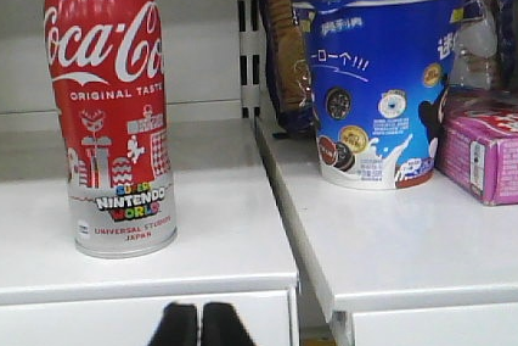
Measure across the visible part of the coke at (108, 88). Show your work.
True size ≈ 4.9 cm
Opposite edges: (54, 93), (163, 84)
Size in pixels = √((163 - 54)² + (93 - 84)²) = 109 px
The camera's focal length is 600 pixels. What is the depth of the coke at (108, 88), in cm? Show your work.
Depth = focal length × true size / size in pixels = 600 × 4.9 / 109 = 27.0 cm
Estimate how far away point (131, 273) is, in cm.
26.7
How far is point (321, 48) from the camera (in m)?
0.333
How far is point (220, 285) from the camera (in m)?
0.255
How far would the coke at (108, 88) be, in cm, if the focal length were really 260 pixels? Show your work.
Depth = focal length × true size / size in pixels = 260 × 4.9 / 109 = 11.7 cm
